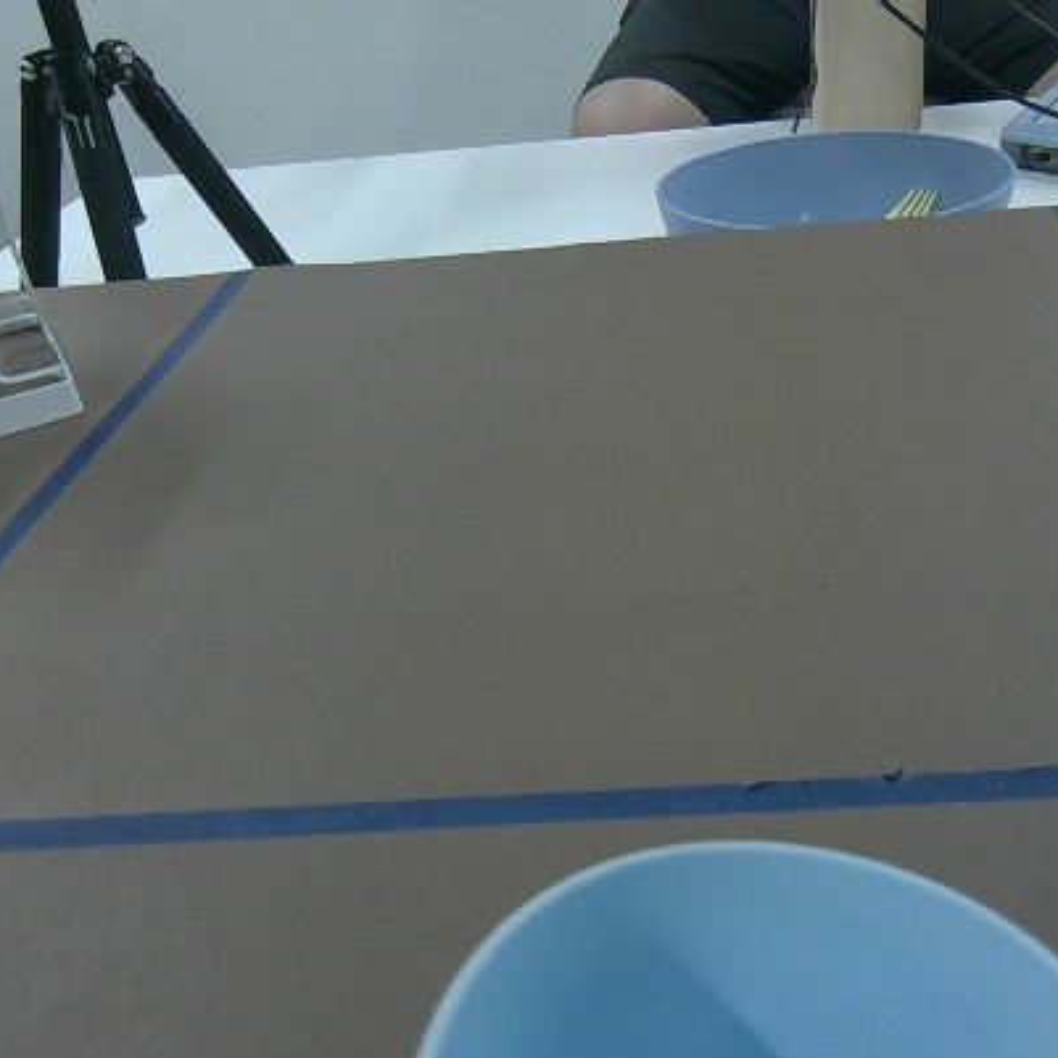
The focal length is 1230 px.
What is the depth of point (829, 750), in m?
0.281
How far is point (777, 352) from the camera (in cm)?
47.3
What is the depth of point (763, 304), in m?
0.513
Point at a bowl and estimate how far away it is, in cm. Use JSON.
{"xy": [821, 178], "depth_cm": 75.4}
